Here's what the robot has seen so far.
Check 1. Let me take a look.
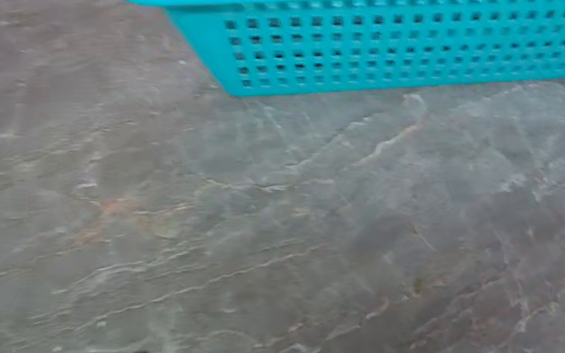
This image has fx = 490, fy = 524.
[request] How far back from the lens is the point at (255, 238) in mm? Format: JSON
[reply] {"estimate_mm": 269}
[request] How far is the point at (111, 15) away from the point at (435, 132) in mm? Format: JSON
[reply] {"estimate_mm": 240}
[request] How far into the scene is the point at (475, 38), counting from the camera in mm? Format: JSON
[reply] {"estimate_mm": 252}
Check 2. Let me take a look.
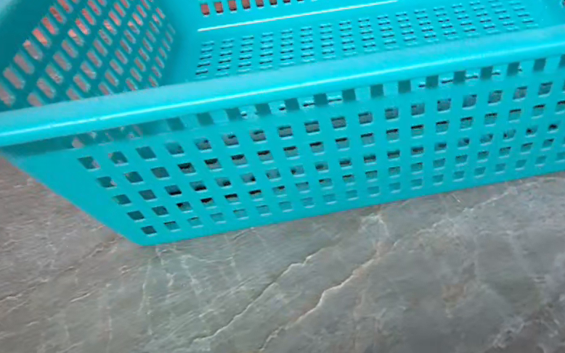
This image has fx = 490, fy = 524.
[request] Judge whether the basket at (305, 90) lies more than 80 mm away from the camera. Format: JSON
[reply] {"estimate": true}
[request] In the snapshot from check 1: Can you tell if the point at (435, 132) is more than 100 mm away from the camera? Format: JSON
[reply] {"estimate": true}
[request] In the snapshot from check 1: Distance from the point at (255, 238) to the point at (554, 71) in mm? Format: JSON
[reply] {"estimate_mm": 210}
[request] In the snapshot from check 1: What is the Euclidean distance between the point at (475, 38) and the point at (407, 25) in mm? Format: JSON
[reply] {"estimate_mm": 43}
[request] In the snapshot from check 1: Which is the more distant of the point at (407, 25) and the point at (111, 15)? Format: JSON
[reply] {"estimate": "point at (111, 15)"}
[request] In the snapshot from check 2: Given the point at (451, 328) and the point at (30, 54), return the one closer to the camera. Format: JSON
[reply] {"estimate": "point at (451, 328)"}
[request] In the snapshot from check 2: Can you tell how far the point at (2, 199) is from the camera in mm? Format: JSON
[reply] {"estimate_mm": 322}
